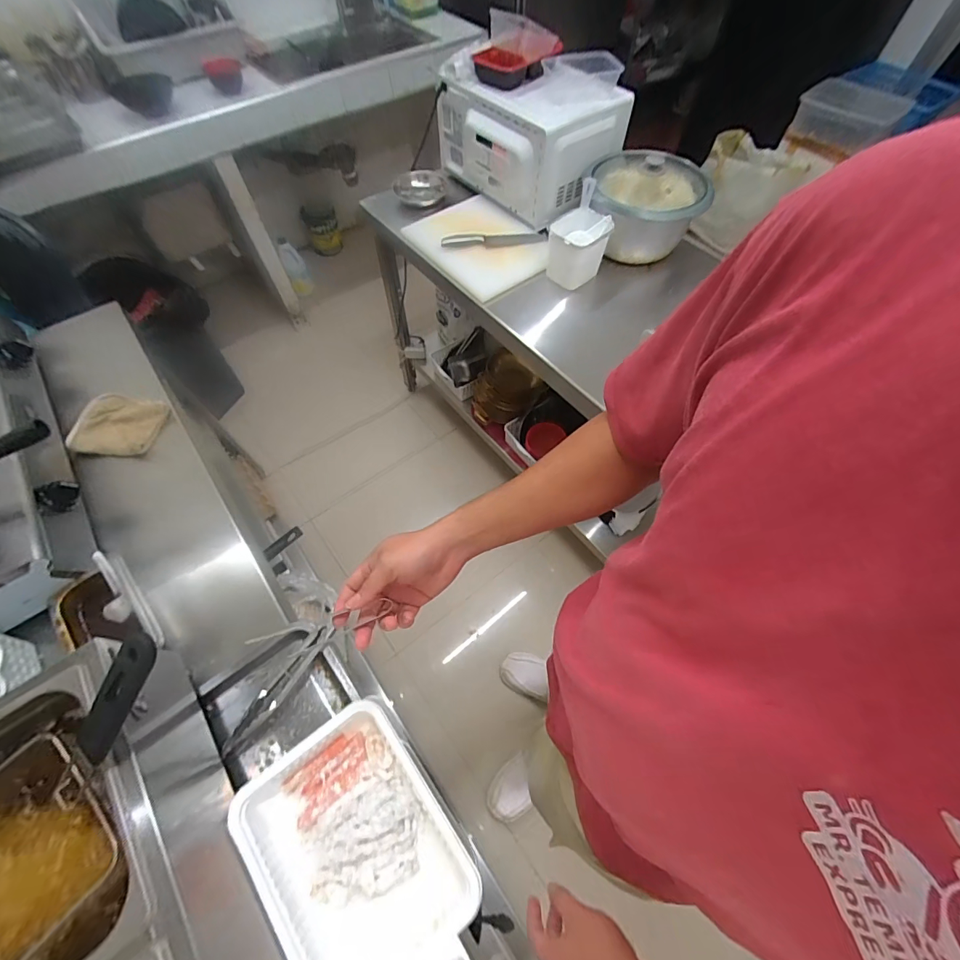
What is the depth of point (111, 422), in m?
0.796
